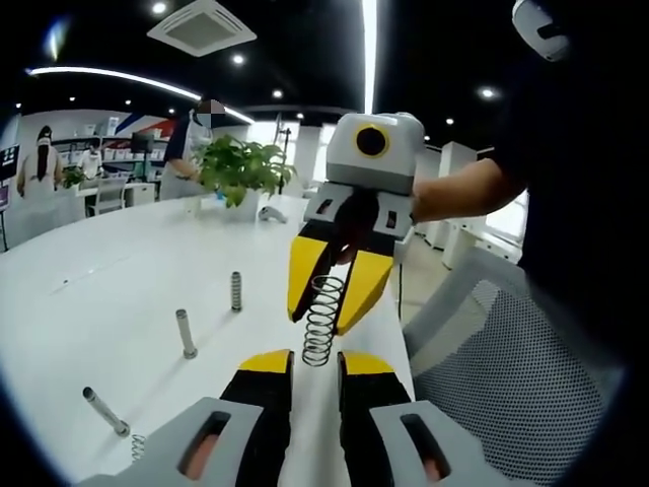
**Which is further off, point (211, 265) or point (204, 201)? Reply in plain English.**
Between point (211, 265) and point (204, 201), the one lying at greater depth is point (204, 201).

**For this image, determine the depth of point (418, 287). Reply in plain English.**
Point (418, 287) appears at a camera distance of 95.6 inches.

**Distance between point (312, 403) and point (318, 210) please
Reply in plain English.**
Going straight from point (312, 403) to point (318, 210) covers 6.7 inches.

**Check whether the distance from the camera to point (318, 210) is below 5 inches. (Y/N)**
N

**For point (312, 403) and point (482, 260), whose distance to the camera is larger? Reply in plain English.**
In terms of distance to the camera, between point (312, 403) and point (482, 260) the larger belongs to point (482, 260).

